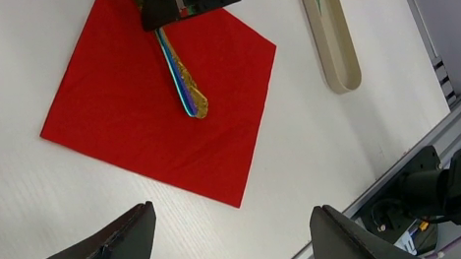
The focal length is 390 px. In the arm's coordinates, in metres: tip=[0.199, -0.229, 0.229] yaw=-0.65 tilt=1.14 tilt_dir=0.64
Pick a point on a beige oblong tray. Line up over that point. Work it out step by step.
Beige oblong tray: pixel (328, 22)
Going straight down, the gripper lands at: (101, 227)
Offset right in the image ≈ 0.268 m
Offset up in the image ≈ 0.269 m
Image right, in the arm's axes = (cos(yaw), sin(yaw)) = (cos(-0.65), sin(-0.65)) = (0.796, -0.605)
Image up, in the arm's axes = (-sin(yaw), cos(yaw)) = (0.605, 0.796)
Move = offset right × image right + offset up × image up = 0.268 × (0.796, -0.605) + 0.269 × (0.605, 0.796) = (0.376, 0.052) m
Goal = tip + move = (0.199, -0.229) + (0.376, 0.052) = (0.575, -0.177) m
Distance to move = √(0.376² + 0.052²) = 0.380 m
Already lined up (within 0.02 m)? 0.380 ≥ 0.02, so no
